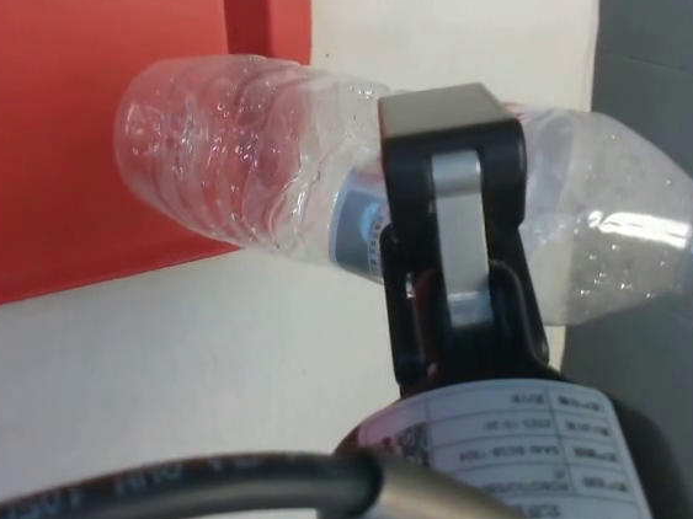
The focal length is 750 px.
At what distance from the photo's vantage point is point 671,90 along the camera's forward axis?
1184 millimetres

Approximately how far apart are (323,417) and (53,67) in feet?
0.948

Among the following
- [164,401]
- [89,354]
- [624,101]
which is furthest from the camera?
[624,101]

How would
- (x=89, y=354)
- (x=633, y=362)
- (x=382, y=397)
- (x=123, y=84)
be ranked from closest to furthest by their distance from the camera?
(x=123, y=84), (x=89, y=354), (x=382, y=397), (x=633, y=362)

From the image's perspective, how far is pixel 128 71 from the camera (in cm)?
37.6

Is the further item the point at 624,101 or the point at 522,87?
the point at 624,101

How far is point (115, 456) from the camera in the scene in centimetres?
46.0

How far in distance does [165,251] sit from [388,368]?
7.74 inches

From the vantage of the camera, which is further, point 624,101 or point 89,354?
point 624,101

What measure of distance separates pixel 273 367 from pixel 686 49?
94.9 centimetres

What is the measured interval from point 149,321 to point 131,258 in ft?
0.156

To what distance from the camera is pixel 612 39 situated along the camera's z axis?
1.259 metres

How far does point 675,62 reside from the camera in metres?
1.171

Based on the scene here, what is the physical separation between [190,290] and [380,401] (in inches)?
7.05

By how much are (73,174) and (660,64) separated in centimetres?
105.4

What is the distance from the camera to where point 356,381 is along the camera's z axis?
1.727 ft

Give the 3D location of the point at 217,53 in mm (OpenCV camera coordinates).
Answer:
(-67, -107, 392)

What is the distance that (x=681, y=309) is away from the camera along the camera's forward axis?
4.174 ft

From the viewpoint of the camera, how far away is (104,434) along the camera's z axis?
45.1 centimetres

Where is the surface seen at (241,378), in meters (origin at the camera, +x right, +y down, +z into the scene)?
(-0.068, 0.077, 0.481)

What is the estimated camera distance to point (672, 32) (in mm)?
1163

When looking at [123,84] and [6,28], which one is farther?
[123,84]

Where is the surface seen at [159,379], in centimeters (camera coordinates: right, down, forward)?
(-11.4, 7.3, 45.4)
